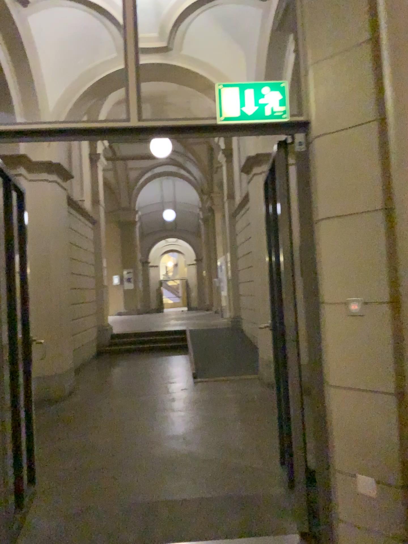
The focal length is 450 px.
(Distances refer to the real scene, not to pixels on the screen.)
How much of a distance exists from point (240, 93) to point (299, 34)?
46 cm

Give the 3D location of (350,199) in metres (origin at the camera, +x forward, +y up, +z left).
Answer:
(2.09, 0.31, -0.68)

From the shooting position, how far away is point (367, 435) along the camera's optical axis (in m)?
2.02

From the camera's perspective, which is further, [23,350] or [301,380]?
[23,350]

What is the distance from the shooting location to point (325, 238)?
2238mm

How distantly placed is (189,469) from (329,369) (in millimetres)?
1619

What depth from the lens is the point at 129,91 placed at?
7.60ft

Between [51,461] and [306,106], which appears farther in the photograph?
[51,461]

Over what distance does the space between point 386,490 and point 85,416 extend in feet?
11.3

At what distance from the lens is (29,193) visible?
12.0 ft

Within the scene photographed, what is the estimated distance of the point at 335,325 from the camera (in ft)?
7.09

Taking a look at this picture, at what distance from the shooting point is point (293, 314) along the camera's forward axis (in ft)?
8.84

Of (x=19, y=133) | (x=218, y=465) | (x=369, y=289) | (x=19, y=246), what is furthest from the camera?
(x=218, y=465)

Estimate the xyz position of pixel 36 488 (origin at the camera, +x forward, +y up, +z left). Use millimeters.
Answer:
(3027, -1485, 1113)

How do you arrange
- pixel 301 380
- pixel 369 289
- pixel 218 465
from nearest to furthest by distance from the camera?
pixel 369 289 → pixel 301 380 → pixel 218 465

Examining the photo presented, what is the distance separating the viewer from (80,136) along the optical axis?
230cm

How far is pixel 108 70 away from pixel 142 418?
340cm

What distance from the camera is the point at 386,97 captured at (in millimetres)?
1695

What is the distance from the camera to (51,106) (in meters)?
2.32

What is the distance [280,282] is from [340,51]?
1.29 metres

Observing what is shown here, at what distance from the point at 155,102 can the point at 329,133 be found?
0.89 metres

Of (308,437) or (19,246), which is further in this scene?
(19,246)

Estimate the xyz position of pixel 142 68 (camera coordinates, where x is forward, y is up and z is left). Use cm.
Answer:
(234, 102, 31)
